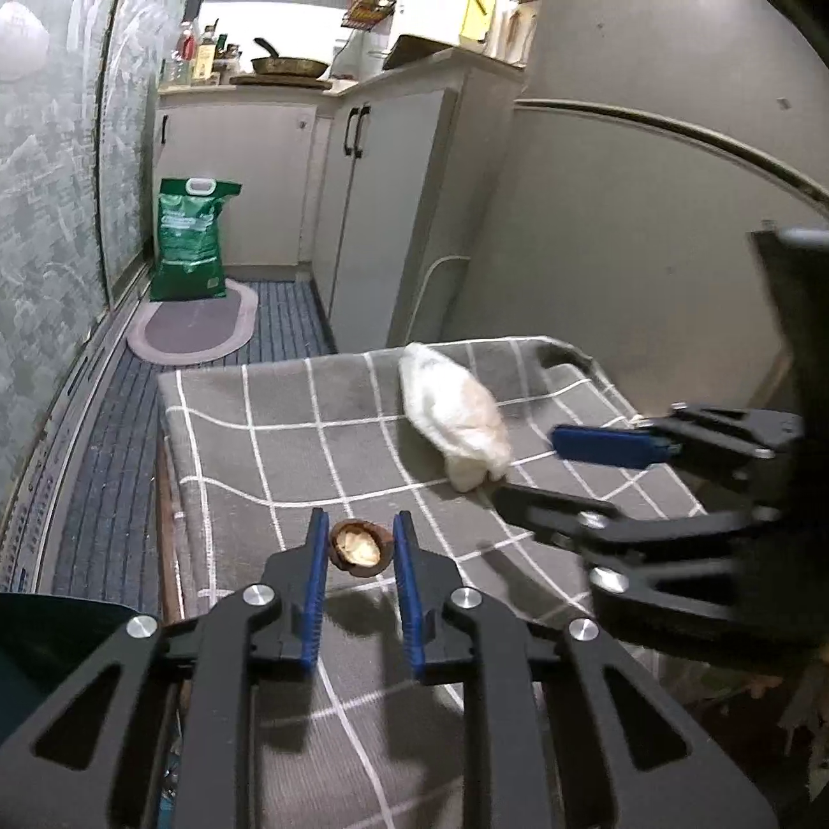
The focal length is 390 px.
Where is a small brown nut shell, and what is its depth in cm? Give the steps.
Pixel: (351, 525)
Edges: (358, 577), (362, 520)
Size in the image = √((362 − 358)² + (577 − 520)²) = 57 px
Physical size ≈ 1.8 cm
Distance = focal length × physical size ÷ size in the image = 390 × 1.8 ÷ 57 = 12.3 cm
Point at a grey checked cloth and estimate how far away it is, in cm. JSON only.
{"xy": [361, 747], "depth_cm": 7.8}
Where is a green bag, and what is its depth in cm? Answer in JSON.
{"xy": [188, 271], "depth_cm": 111.2}
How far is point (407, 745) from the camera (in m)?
0.079
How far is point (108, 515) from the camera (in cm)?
58.2
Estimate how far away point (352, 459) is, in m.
0.180
